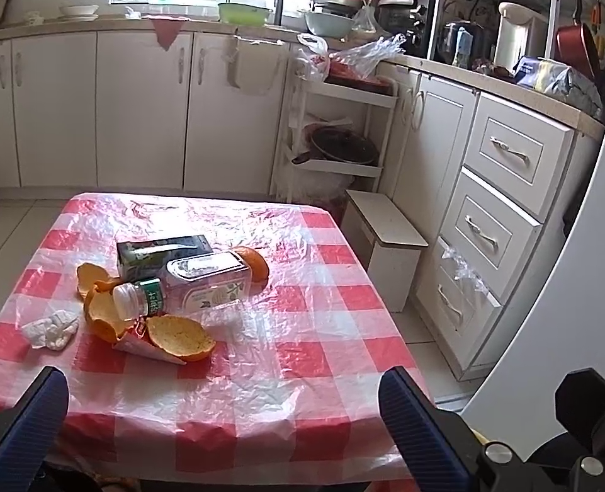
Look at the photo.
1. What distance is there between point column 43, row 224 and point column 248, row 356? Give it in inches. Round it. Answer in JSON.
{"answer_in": 51}
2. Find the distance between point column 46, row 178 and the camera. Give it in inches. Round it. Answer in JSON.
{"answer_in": 53}
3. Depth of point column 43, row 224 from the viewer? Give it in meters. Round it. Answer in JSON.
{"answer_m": 1.27}
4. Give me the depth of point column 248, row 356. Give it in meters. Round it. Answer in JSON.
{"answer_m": 0.40}
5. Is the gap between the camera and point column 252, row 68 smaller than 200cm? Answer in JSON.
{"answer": true}
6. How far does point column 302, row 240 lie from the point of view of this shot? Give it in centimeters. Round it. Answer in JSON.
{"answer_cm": 65}
